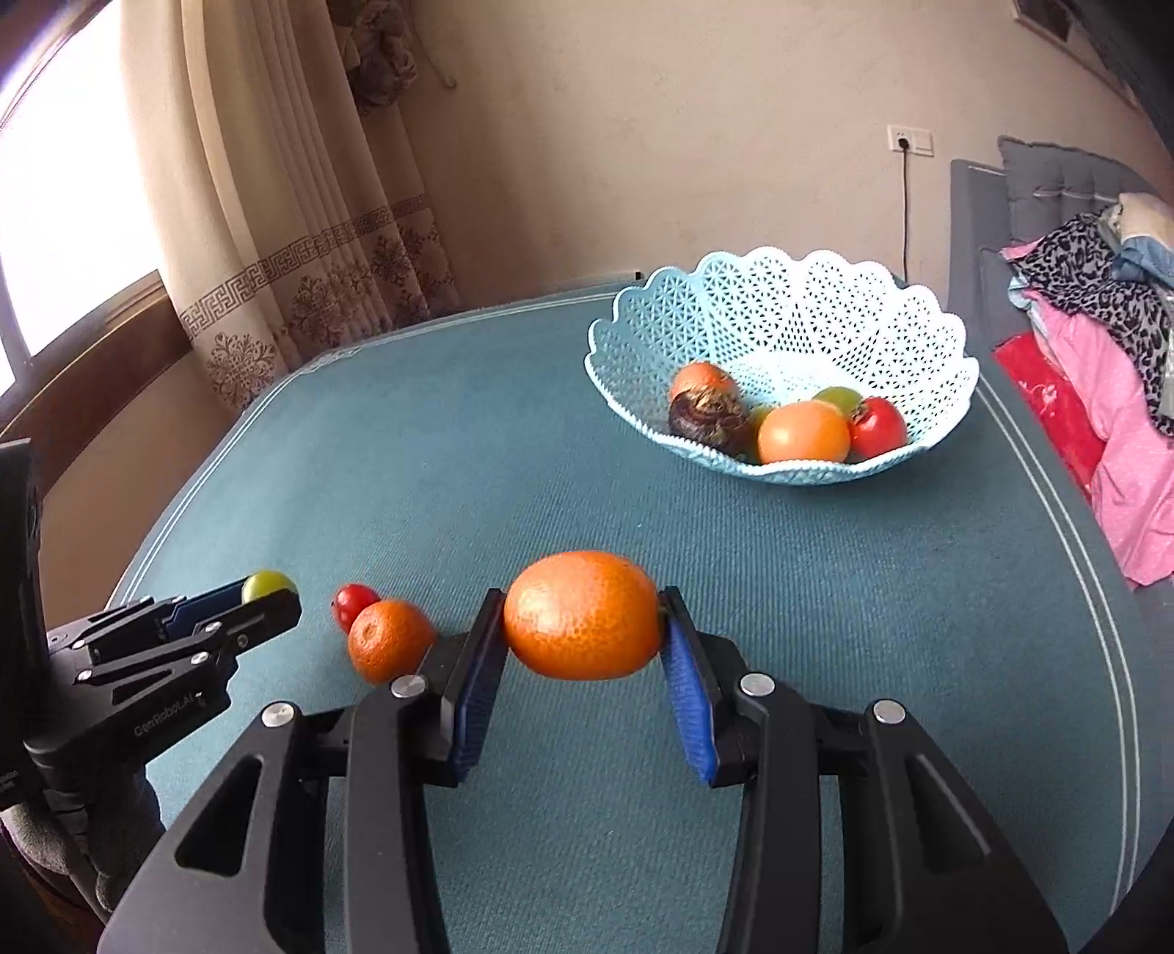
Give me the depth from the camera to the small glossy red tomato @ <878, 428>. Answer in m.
About 0.16 m
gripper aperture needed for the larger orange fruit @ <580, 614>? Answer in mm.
About 37 mm
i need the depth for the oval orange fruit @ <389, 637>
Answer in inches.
About 6 in
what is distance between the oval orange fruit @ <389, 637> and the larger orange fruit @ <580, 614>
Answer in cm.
About 11 cm
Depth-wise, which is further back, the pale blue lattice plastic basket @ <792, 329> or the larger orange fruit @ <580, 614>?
The pale blue lattice plastic basket
